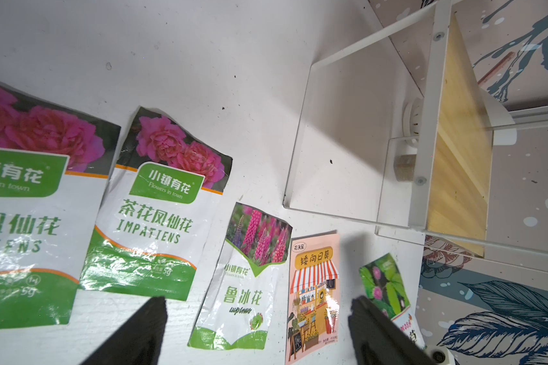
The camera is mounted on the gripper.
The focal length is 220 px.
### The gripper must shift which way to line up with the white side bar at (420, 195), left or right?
right

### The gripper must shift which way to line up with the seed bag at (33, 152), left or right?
left

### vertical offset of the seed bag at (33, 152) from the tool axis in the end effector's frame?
1.5 inches up

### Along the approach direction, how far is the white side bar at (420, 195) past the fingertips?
3.4 inches

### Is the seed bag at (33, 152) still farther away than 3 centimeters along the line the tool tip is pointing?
yes

